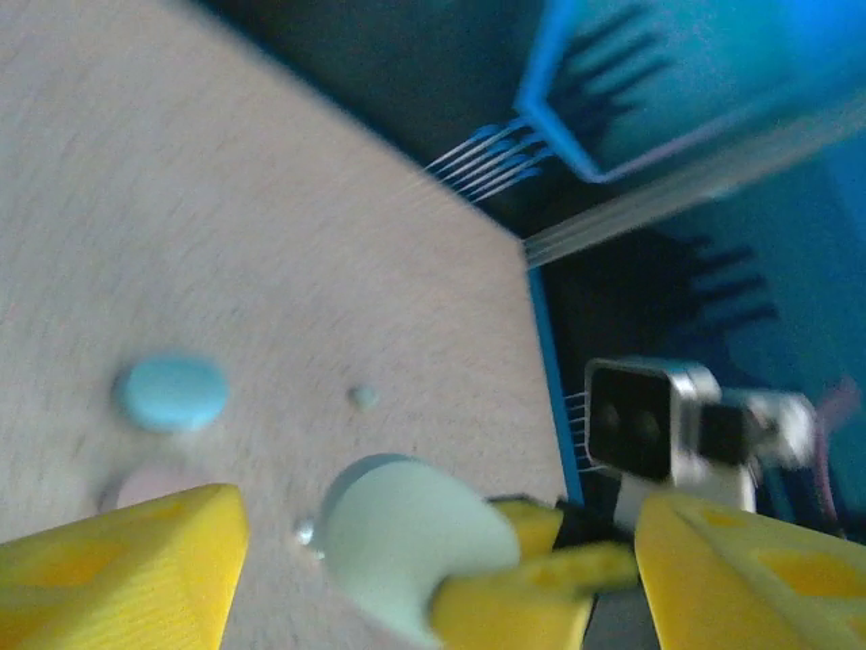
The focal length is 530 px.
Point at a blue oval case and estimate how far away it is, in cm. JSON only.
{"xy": [169, 393], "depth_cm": 29.4}
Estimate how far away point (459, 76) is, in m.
0.564
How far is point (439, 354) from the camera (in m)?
0.564
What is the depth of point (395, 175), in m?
0.612
